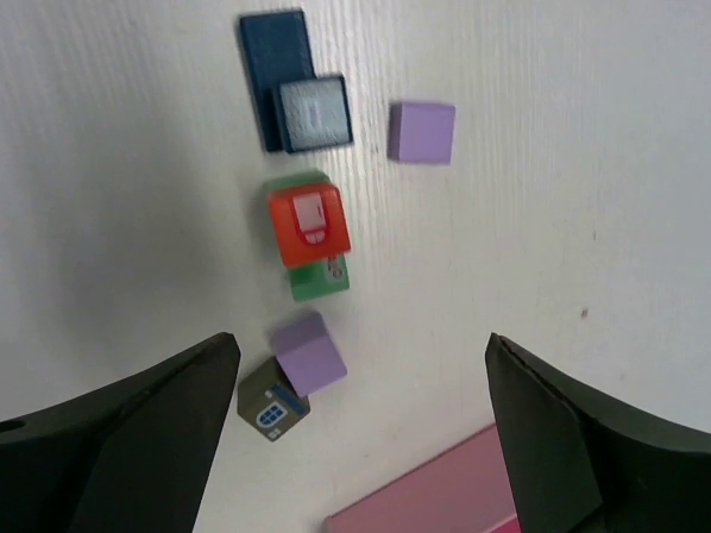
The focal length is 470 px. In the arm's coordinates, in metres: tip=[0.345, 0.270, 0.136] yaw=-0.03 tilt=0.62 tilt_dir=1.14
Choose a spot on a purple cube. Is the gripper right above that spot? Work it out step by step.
Purple cube: pixel (307, 356)
Where the gripper would land: (319, 268)
Gap right in the image ≈ -0.008 m
Gap up in the image ≈ -0.048 m
Image right, in the arm's axes = (cos(yaw), sin(yaw)) = (cos(-0.03), sin(-0.03)) = (1.000, -0.030)
Image up, in the arm's axes = (-sin(yaw), cos(yaw)) = (0.030, 1.000)
Move = gap right · image right + gap up · image up = -0.008 · (1.000, -0.030) + (-0.048) · (0.030, 1.000) = (-0.009, -0.048) m
Target = tip + move = (0.345, 0.270) + (-0.009, -0.048) = (0.336, 0.222) m
Distance to move = √((-0.009)² + (-0.048)²) = 0.049 m
Lined up (within 0.02 m)? 0.049 ≥ 0.02, so no
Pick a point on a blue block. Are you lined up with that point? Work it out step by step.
Blue block: pixel (274, 38)
Where the gripper would land: (319, 268)
Gap right in the image ≈ -0.015 m
Gap up in the image ≈ 0.106 m
Image right, in the arm's axes = (cos(yaw), sin(yaw)) = (cos(-0.03), sin(-0.03)) = (1.000, -0.030)
Image up, in the arm's axes = (-sin(yaw), cos(yaw)) = (0.030, 1.000)
Move = gap right · image right + gap up · image up = -0.015 · (1.000, -0.030) + 0.106 · (0.030, 1.000) = (-0.012, 0.106) m
Target = tip + move = (0.345, 0.270) + (-0.012, 0.106) = (0.333, 0.376) m
Distance to move = √((-0.012)² + 0.106²) = 0.107 m
Lined up (within 0.02 m)? 0.107 ≥ 0.02, so no
